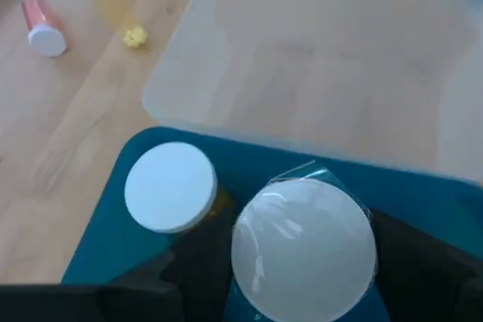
gripper opening for the white round cap near [170, 190]: 0.044 m
the white round cap near [170, 190] distance to camera: 0.141 m
